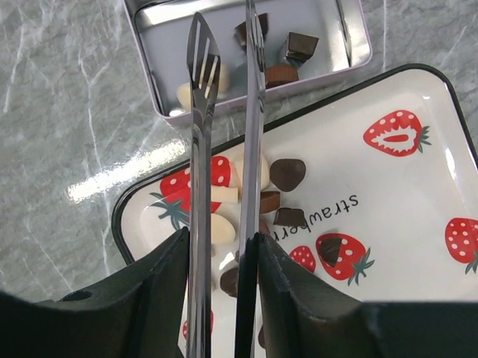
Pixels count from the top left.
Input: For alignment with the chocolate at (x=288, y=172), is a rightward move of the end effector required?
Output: yes
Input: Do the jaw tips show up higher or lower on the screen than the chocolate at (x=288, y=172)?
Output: lower
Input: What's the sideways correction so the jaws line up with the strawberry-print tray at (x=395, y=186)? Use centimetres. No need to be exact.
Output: 17 centimetres right
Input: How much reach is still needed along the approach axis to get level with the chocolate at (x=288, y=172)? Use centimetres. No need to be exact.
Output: 13 centimetres
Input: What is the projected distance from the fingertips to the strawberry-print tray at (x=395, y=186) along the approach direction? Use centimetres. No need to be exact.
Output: 14 centimetres
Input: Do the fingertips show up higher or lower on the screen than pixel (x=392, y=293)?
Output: higher
